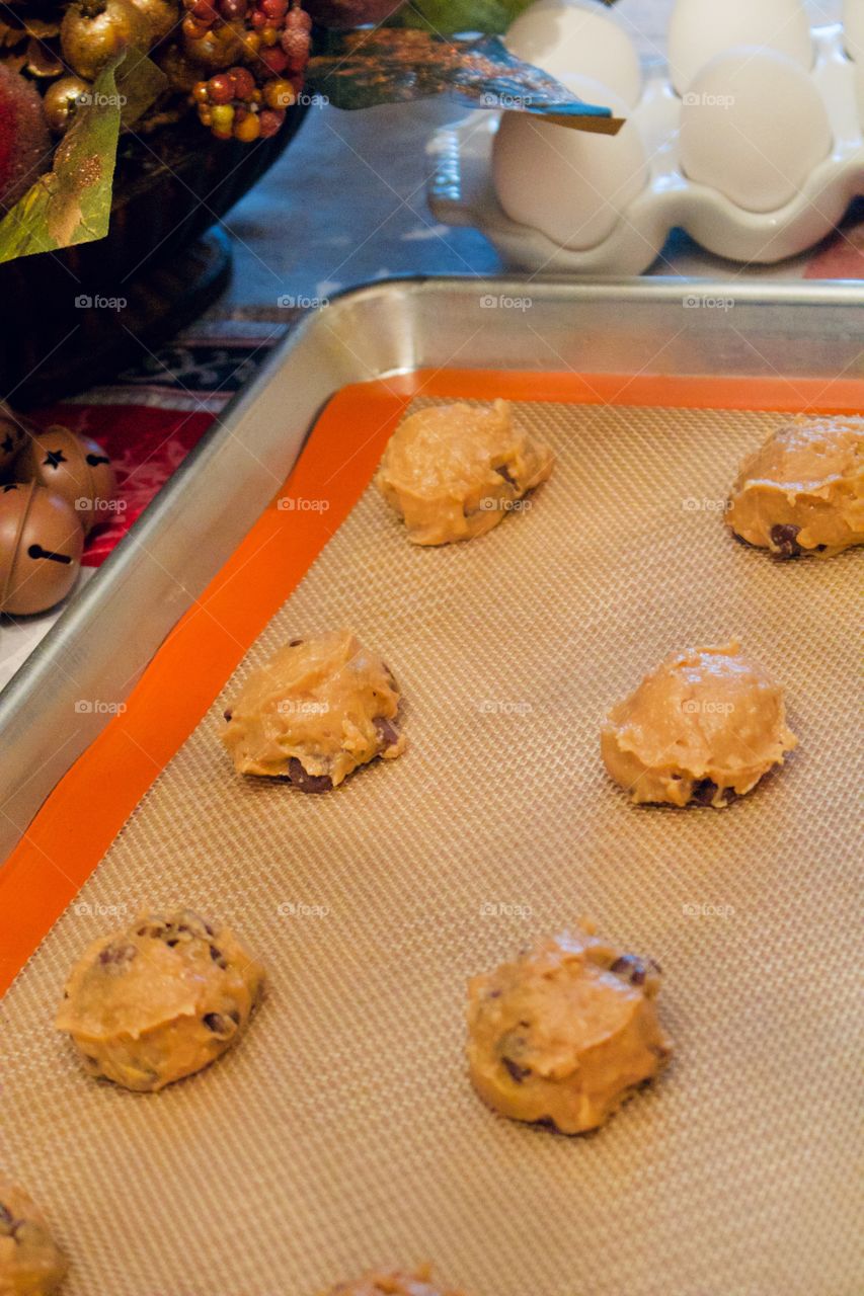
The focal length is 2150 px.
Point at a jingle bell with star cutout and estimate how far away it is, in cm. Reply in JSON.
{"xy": [70, 472], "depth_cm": 56.3}
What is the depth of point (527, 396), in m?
0.583
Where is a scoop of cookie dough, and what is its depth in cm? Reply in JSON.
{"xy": [564, 1031], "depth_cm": 44.3}
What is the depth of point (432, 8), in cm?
55.2
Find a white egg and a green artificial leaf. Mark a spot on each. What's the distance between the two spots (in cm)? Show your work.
White egg: pixel (568, 172), depth: about 59.6 cm
Green artificial leaf: pixel (442, 74), depth: about 55.3 cm
Difference across the image: about 3.9 cm
Depth difference = 59.6 - 55.3 = 4.3 cm
Total distance = sqrt(difference across the image^2 + depth difference^2) = sqrt(3.9^2 + 4.3^2) = 5.8 cm
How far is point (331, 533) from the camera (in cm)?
55.8
